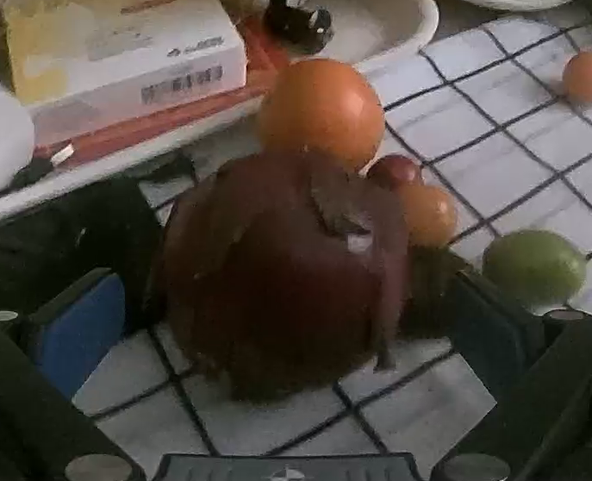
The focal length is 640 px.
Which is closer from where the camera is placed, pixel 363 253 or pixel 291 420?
pixel 363 253

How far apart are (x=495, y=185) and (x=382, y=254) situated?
118 mm

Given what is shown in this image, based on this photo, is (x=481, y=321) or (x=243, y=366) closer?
(x=481, y=321)

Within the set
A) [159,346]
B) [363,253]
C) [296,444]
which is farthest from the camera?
[159,346]

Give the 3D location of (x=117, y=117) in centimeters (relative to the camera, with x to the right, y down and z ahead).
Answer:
(-8.2, -5.5, 28.3)

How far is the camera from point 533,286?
22.0 cm

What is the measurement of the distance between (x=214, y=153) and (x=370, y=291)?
0.443 ft

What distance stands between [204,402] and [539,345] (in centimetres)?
13.6

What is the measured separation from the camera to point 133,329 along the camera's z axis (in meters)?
0.229

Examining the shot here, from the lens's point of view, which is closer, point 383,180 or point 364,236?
point 364,236

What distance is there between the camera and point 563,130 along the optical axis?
0.293 metres

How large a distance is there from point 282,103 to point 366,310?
0.105 m

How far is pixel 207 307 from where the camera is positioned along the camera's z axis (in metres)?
0.176

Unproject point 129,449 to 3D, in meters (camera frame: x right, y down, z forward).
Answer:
(-0.054, 0.071, 0.202)

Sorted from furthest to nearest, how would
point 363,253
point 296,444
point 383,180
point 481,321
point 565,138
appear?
point 565,138 > point 383,180 > point 296,444 > point 363,253 > point 481,321

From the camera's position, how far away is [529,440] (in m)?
0.069

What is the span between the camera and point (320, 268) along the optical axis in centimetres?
17.0

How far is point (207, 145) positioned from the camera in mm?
289

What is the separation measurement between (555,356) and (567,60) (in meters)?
0.292

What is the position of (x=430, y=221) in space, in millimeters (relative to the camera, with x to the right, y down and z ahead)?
(50, -7, 236)

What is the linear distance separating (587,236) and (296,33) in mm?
180

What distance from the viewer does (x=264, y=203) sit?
6.81 inches

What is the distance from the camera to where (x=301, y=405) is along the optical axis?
0.212 m
